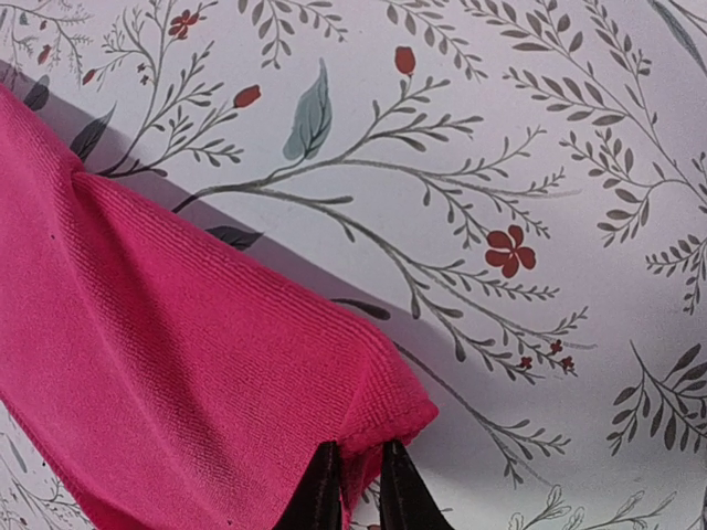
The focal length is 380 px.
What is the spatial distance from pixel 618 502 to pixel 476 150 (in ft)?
0.437

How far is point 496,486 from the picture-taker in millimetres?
101

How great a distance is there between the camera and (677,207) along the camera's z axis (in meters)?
0.088

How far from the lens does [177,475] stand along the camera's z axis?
113mm

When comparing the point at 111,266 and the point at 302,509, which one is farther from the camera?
the point at 111,266

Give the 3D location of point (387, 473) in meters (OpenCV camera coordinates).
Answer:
(0.007, 0.047, 0.074)

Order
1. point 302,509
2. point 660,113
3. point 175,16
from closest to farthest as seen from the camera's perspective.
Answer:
point 302,509 → point 660,113 → point 175,16

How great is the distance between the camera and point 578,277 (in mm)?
95

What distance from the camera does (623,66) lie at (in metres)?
0.089

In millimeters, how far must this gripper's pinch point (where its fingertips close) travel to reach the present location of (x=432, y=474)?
29

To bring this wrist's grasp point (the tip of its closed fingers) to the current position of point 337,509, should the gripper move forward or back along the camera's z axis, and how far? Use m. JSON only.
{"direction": "back", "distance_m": 0.032}

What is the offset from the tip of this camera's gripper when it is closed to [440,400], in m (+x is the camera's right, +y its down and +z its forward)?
(0.023, -0.012, 0.009)

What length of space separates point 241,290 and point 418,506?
0.233ft

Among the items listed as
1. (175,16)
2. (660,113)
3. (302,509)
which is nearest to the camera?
(302,509)

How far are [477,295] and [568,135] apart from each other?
55 millimetres

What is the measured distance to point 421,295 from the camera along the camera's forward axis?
0.336 ft

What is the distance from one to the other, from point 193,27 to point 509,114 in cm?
11.3

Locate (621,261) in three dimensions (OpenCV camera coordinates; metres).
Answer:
(0.079, 0.000, 0.093)

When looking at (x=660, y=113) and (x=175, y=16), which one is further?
(x=175, y=16)

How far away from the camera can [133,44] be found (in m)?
0.115

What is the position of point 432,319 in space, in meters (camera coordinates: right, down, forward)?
(0.021, 0.016, 0.102)

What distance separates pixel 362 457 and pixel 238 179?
3.45 inches

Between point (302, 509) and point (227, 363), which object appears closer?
point (302, 509)

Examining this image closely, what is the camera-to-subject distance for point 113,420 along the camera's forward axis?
117 millimetres

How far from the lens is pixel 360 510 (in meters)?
0.108

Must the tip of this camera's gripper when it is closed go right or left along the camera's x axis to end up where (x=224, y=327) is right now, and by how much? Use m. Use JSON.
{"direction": "left", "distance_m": 0.040}

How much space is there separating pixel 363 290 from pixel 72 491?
176mm
